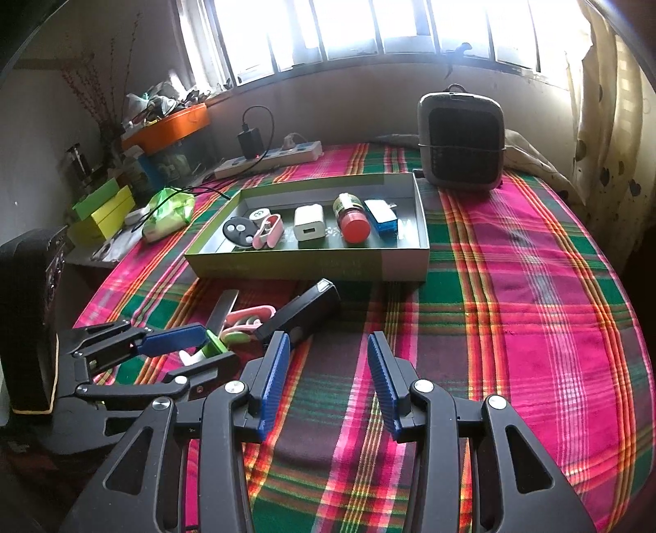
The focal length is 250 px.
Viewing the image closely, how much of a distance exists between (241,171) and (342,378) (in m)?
0.51

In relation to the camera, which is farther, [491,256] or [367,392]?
[491,256]

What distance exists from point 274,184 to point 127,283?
0.27m

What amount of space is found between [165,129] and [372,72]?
0.54 m

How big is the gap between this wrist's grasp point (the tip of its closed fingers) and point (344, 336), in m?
0.05

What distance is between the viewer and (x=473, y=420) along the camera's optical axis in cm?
6.2

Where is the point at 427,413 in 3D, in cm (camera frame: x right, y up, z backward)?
(3.1, -4.3, -6.5)

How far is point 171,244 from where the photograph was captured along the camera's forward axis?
0.35m

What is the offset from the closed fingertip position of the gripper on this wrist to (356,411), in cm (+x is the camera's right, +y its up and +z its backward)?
(1.7, -4.6, -0.8)

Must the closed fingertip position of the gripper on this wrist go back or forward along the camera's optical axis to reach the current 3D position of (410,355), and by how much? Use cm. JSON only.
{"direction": "forward", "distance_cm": 2.7}

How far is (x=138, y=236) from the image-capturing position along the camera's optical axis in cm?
42.9

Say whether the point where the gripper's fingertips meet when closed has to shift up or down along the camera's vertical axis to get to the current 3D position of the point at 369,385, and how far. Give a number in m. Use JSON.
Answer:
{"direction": "down", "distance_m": 0.034}

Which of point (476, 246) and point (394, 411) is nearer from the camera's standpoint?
point (394, 411)

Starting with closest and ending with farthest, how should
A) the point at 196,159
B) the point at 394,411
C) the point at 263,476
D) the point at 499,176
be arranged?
the point at 394,411 < the point at 263,476 < the point at 499,176 < the point at 196,159

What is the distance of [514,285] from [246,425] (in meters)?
0.22

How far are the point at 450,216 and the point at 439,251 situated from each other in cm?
6.6

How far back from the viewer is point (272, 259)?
0.704ft

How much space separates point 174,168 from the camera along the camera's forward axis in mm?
574

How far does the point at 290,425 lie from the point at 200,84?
0.85m

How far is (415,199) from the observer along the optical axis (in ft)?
0.88

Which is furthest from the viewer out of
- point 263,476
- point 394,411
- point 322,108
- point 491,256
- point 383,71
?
point 322,108

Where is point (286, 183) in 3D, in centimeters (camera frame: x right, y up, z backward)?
(-5.3, 12.2, -31.8)

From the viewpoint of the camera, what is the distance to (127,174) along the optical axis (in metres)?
0.54

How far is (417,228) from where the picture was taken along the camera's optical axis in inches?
9.81

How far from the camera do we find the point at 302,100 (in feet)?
1.75

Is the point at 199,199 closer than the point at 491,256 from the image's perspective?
No

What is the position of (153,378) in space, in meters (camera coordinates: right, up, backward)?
(-0.155, -0.093, -0.174)
